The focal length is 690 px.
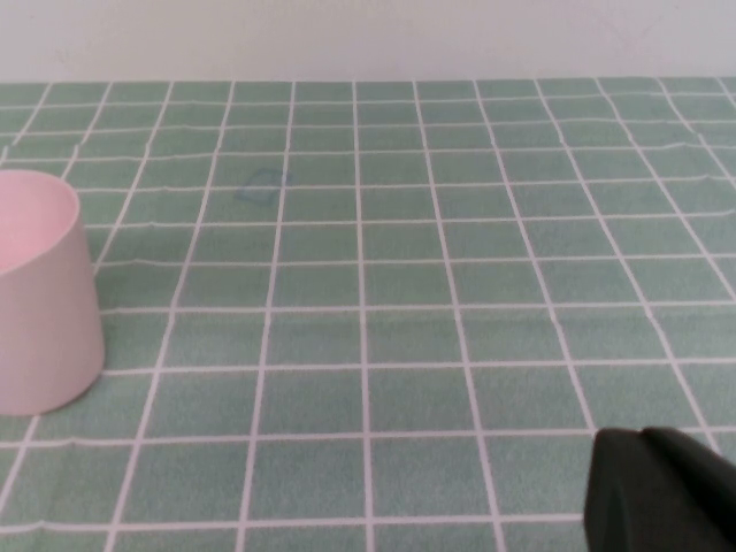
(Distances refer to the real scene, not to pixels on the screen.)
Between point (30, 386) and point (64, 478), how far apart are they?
4.2 centimetres

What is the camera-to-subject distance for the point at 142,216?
447 millimetres

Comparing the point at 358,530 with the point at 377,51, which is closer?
the point at 358,530

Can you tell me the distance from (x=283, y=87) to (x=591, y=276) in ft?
1.055

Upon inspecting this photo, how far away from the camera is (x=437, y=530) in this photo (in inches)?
10.90

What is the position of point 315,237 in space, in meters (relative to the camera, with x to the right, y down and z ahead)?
(-0.026, -0.030, 0.431)

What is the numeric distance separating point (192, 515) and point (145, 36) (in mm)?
435

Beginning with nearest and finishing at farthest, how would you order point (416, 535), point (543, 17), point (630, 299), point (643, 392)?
point (416, 535)
point (643, 392)
point (630, 299)
point (543, 17)

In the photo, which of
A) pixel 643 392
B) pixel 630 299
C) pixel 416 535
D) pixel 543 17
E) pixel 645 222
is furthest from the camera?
pixel 543 17

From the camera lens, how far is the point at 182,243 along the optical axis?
42.6cm

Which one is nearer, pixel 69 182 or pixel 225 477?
pixel 225 477

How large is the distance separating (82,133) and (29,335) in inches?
11.73

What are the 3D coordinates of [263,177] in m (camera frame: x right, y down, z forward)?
(-0.066, -0.076, 0.487)

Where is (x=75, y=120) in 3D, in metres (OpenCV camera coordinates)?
(-0.222, -0.131, 0.551)

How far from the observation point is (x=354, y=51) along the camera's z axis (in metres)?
0.591

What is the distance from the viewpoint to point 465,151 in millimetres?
516

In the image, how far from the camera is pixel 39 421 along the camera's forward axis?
31.7cm

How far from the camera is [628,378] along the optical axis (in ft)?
1.117

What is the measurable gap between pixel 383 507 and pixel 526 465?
66 millimetres

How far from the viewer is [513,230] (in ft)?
1.434

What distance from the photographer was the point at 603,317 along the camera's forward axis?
0.375 metres

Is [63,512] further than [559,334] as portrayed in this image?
No

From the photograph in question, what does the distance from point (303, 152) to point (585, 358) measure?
26.4cm
